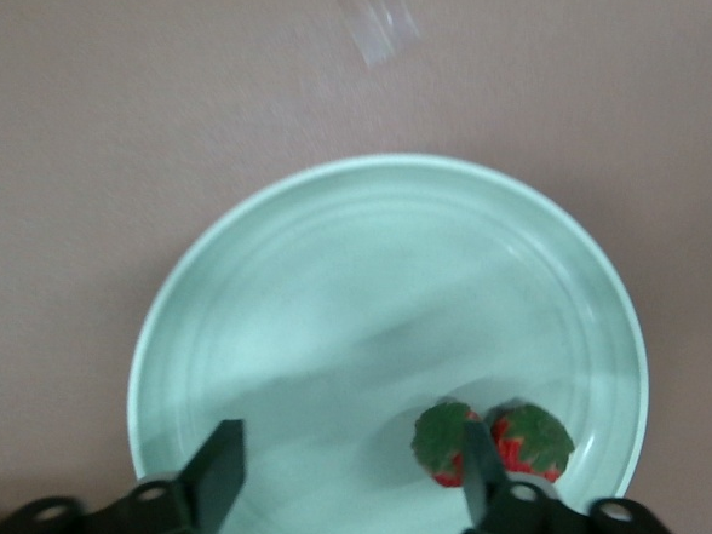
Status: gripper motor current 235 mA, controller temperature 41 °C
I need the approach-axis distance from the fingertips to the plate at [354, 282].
1.2 inches
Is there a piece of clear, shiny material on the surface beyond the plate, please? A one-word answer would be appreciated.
Yes
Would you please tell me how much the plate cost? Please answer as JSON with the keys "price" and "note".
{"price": null, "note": "The price can't be told from the photo."}
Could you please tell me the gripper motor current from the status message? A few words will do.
It is 235 mA.
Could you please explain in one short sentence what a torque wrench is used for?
A torque wrench is used to tighten bolts or nuts to a specific torque.
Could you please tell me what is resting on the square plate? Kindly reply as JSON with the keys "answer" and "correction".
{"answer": "two red objects with green tops that look like strawberries", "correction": "the plate is round, not square"}
